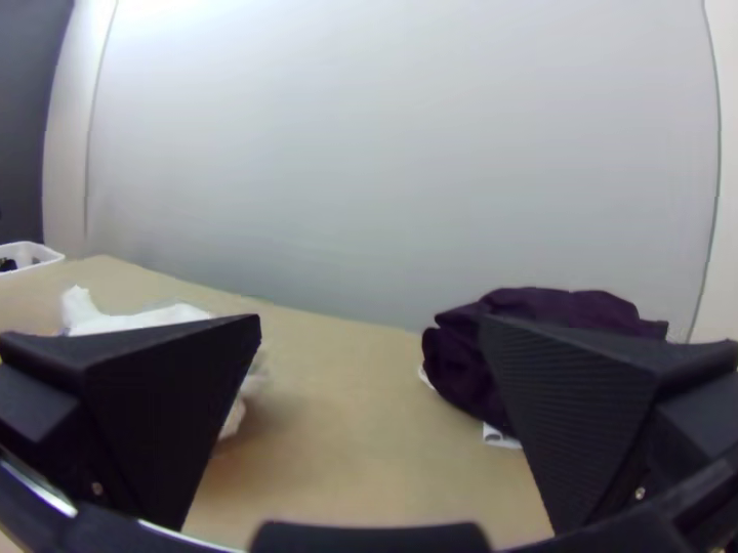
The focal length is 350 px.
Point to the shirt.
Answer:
(137, 318)

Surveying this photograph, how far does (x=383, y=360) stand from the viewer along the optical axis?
19.38 inches

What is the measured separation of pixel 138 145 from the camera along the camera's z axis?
0.833 meters

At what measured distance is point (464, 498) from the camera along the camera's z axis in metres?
0.251

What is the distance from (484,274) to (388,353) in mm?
266

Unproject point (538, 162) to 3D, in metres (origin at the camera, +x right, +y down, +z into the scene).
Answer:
(0.319, -0.207, 0.579)

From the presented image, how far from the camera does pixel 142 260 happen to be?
914 mm

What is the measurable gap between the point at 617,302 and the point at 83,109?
5.367 feet

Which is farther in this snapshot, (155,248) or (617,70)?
(155,248)

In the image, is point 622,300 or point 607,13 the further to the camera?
point 607,13

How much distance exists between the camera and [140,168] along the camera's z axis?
0.847m

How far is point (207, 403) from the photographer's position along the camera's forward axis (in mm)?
75

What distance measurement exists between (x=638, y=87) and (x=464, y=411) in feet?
2.249

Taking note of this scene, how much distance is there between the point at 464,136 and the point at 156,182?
0.817m

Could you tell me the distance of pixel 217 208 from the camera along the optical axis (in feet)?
2.595

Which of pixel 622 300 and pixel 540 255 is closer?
pixel 622 300

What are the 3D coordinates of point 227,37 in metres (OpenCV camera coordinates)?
(-0.364, -0.589, 0.681)

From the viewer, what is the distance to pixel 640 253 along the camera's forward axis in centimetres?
55.9
